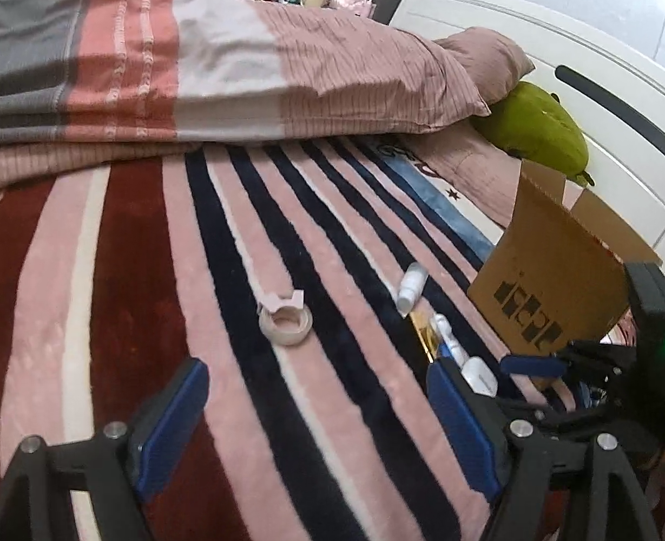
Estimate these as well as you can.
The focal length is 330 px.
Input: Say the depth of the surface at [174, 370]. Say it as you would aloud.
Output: Twenty centimetres.
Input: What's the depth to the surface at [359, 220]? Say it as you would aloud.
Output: Forty-three centimetres.
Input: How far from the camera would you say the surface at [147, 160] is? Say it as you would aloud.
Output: Thirty-nine centimetres.
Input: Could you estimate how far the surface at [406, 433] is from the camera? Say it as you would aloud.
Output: Twenty-two centimetres.
